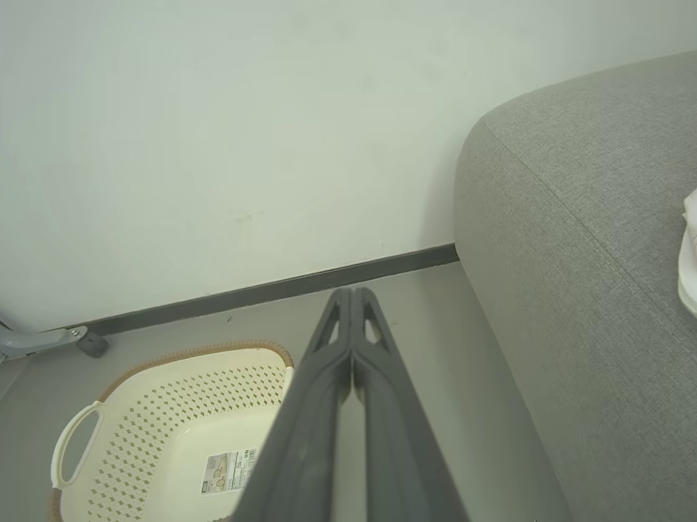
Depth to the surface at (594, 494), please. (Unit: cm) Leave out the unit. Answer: 23.0
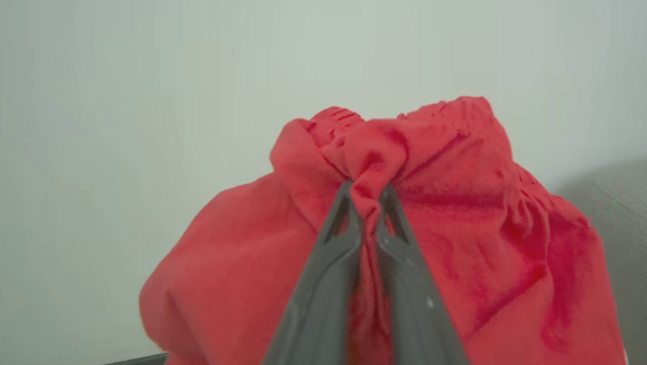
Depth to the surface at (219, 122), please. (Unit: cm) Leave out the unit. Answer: 43.5
